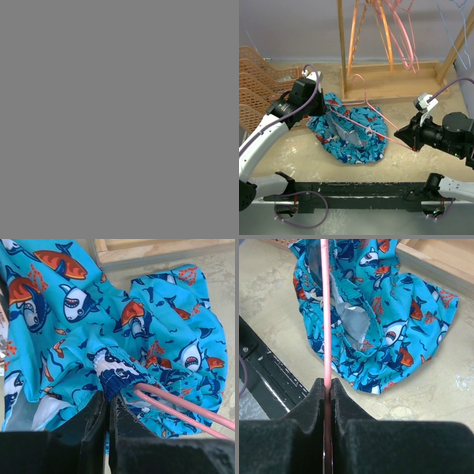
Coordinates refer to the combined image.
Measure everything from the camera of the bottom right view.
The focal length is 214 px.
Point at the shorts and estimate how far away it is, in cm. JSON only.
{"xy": [383, 327], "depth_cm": 46.4}
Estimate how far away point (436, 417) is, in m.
0.427
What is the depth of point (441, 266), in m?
0.451
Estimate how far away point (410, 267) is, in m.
0.511
